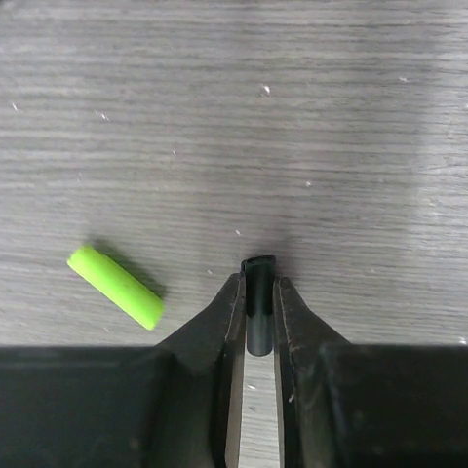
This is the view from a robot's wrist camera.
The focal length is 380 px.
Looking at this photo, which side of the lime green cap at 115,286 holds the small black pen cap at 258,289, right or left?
Right.
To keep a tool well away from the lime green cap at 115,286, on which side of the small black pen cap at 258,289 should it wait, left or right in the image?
Right.
